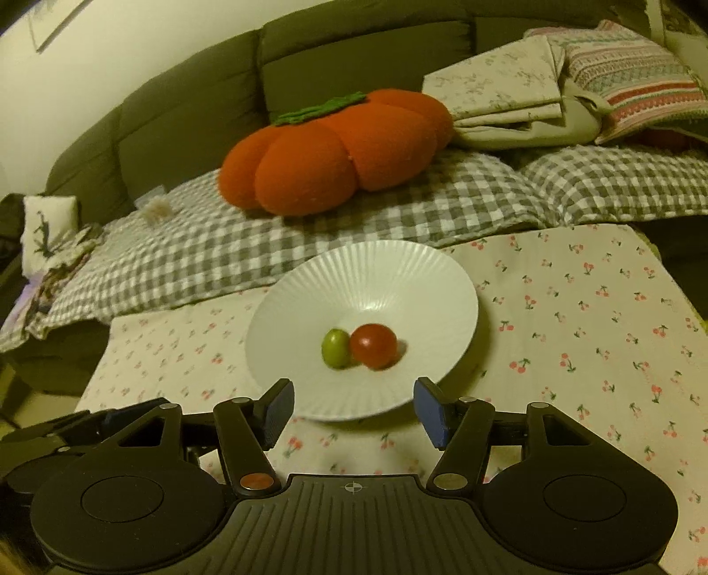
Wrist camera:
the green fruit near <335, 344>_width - 2.4 centimeters.
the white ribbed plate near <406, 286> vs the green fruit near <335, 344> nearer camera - The green fruit.
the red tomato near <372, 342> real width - 4.0 centimeters.
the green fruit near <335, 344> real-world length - 3.5 centimeters.
